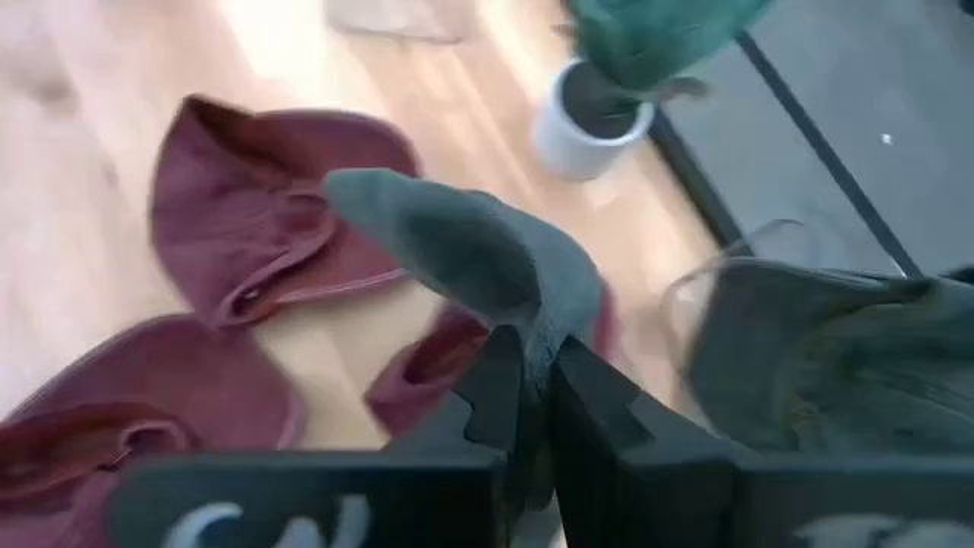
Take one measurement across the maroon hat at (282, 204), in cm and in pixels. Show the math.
Actual size ≈ 16.3 cm
Edges: (271, 312), (293, 111)
Size in the image = √((293 - 271)² + (312 - 111)²) = 202 px
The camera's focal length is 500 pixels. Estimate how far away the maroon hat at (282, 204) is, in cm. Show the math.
Distance = focal length × actual size / size in the image = 500 × 16.3 / 202 = 40.3 cm
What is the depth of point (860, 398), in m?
0.379
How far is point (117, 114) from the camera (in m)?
0.429
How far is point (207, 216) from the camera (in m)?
0.403
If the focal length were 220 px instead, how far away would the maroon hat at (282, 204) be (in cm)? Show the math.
Distance = focal length × actual size / size in the image = 220 × 16.3 / 202 = 17.8 cm
